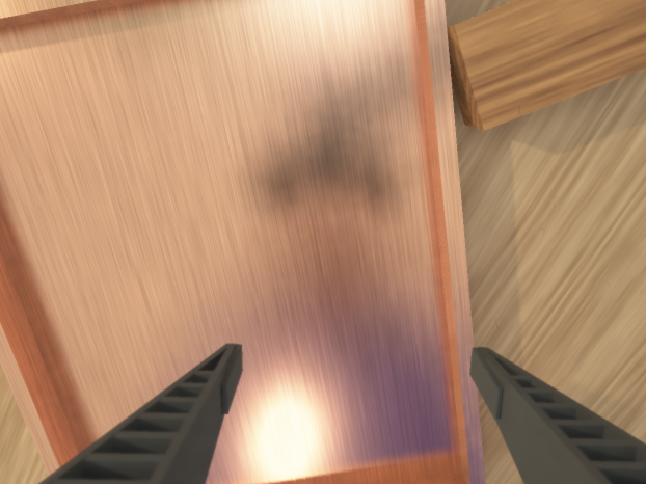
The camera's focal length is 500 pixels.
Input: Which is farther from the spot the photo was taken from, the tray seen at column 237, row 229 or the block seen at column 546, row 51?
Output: the tray
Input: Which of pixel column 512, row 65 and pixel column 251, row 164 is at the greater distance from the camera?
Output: pixel column 251, row 164
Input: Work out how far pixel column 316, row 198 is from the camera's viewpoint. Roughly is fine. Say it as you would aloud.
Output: two hundred thirty-eight millimetres
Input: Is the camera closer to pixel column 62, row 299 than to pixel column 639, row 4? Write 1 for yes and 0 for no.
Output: 0
